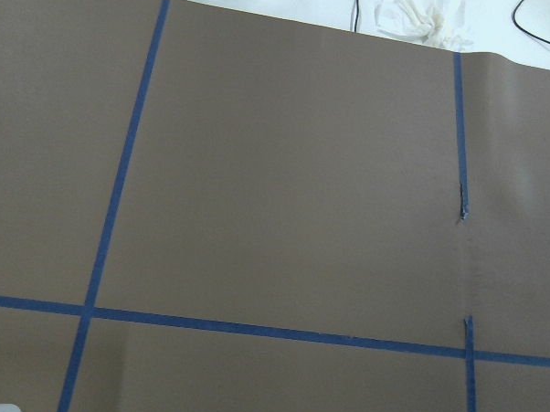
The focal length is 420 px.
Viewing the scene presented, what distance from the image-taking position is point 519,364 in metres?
0.462

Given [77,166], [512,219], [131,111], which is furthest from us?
[512,219]

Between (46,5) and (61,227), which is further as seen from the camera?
(46,5)

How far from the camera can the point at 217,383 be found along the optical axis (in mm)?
409

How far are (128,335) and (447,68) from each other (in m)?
0.514

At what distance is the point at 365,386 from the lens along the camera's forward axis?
430mm

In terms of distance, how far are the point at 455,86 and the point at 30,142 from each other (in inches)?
20.66

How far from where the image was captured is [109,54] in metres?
0.504

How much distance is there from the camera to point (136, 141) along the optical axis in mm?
475

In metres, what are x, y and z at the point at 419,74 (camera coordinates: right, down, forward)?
(0.192, -0.174, 0.566)

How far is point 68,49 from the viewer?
49.8 centimetres

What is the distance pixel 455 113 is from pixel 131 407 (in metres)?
0.506

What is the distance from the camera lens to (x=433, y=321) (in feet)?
1.518

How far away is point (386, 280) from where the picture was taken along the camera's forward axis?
18.45 inches

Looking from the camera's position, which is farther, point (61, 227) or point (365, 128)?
point (365, 128)

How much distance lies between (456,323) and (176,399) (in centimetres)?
30.3

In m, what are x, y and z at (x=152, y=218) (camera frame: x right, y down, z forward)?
(-0.131, 0.014, 0.450)

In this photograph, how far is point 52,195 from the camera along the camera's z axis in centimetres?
44.1

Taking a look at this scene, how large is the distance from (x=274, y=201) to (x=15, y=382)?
30.5 centimetres

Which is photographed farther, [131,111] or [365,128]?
[365,128]

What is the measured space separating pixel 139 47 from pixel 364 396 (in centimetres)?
46.8

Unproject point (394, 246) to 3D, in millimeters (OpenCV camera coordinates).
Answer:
(135, 46, 483)

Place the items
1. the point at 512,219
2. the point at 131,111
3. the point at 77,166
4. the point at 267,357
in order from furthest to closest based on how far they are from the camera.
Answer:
1. the point at 512,219
2. the point at 131,111
3. the point at 77,166
4. the point at 267,357
